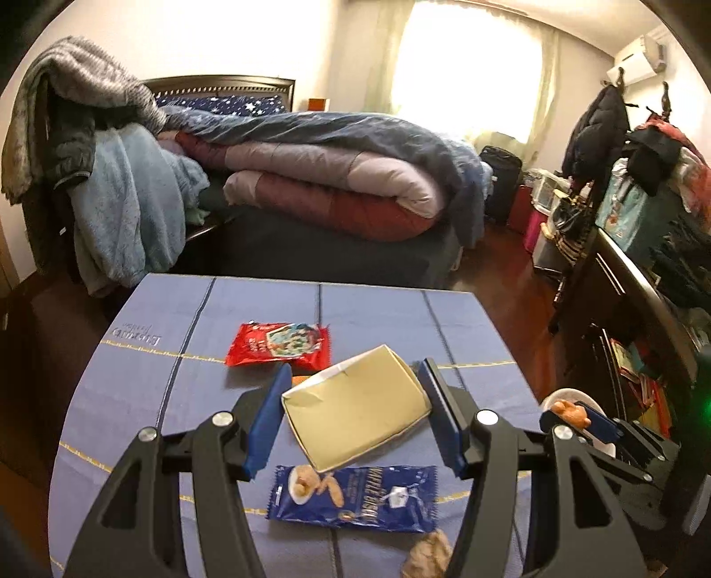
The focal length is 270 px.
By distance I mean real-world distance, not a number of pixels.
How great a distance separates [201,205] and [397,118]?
0.581 meters

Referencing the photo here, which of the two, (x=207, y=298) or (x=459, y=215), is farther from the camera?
(x=459, y=215)

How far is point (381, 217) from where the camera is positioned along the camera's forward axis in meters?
0.485

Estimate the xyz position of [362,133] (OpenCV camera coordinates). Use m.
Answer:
(0.011, -0.316, 0.465)

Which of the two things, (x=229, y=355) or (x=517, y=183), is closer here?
(x=229, y=355)

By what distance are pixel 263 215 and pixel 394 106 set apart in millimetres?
2781

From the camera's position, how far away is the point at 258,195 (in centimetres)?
58.8

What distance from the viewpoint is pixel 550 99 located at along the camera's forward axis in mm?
1645

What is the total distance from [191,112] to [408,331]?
1059 mm

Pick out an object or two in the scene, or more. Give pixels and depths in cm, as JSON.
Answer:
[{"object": "cream box", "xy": [356, 407], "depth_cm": 9.8}, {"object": "table", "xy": [147, 400], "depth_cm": 20.6}]

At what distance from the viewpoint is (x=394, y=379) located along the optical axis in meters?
0.105

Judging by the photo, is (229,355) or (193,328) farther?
(193,328)

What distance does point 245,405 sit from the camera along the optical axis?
0.258 ft

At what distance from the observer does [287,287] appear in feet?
1.275

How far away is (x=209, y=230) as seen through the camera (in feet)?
2.120

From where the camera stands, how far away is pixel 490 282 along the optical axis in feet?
4.970

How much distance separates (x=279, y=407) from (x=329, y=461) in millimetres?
27

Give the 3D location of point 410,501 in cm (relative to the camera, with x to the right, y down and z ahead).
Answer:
(4.5, 17.0, 17.6)
